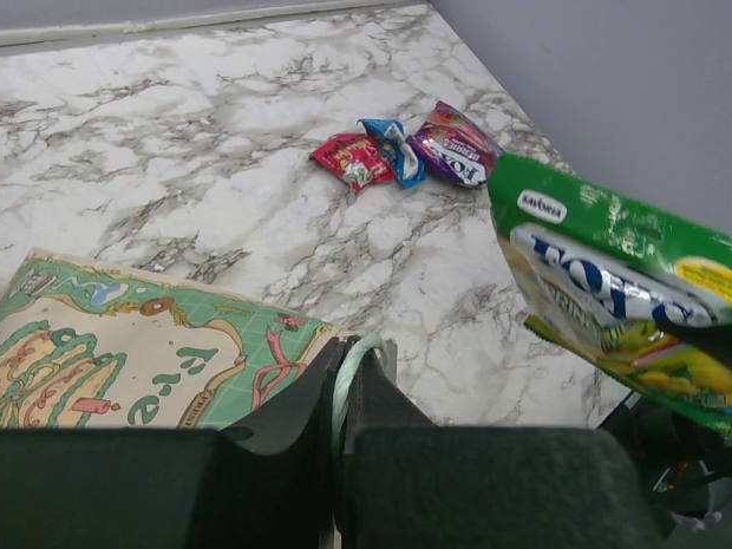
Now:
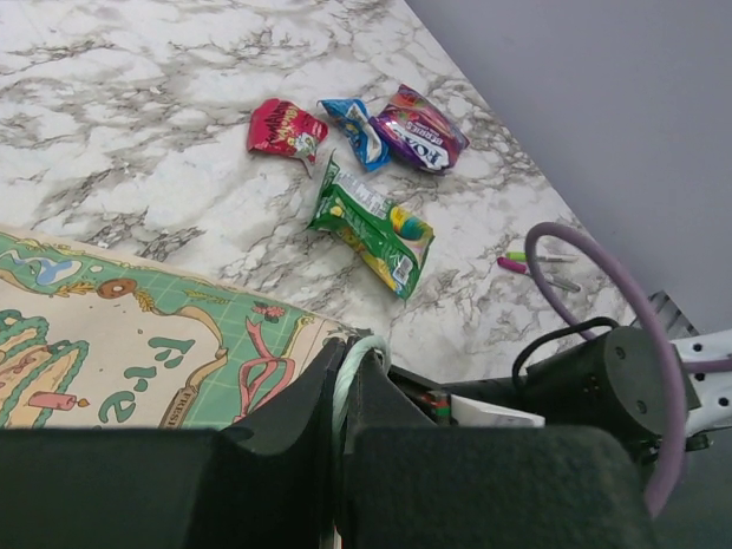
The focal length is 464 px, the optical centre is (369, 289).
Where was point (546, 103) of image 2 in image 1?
[587, 112]
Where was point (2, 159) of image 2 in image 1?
[73, 193]
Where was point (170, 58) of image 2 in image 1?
[218, 90]
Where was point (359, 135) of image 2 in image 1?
[396, 154]
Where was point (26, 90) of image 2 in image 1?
[93, 128]
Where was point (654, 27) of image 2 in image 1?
[701, 31]
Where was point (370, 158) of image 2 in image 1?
[406, 176]
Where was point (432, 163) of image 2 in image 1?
[469, 179]
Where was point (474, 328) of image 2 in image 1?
[512, 343]
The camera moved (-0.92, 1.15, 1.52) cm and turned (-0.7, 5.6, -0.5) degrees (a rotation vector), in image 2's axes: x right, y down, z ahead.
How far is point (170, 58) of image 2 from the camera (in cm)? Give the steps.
In image 1: (218, 90)
Lens distortion: small
Corrected for the turn = (218, 90) rotated by (0.7, -5.6, 0.5) degrees = (167, 74)
Disparity in y = 74 - 58 = 16 px
Pixels from centre = 74 - 289 = -215 px
Depth = (focal length * move down - pixels from centre * move ahead) / disparity = (464 * 1.15 - (-215) * 1.52) / 16 = (533.6 - (-326.8)) / 16 = 860.4 / 16 = 53.8 cm
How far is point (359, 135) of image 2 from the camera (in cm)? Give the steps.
In image 1: (396, 154)
Lens distortion: small
Corrected for the turn = (396, 154) rotated by (0.7, -5.6, 0.5) degrees = (352, 148)
Disparity in y = 148 - 135 = 13 px
Pixels from centre = 148 - 289 = -141 px
Depth = (focal length * move down - pixels from centre * move ahead) / disparity = (464 * 1.15 - (-141) * 1.52) / 13 = (533.6 - (-214.32)) / 13 = 747.92 / 13 = 57.5 cm
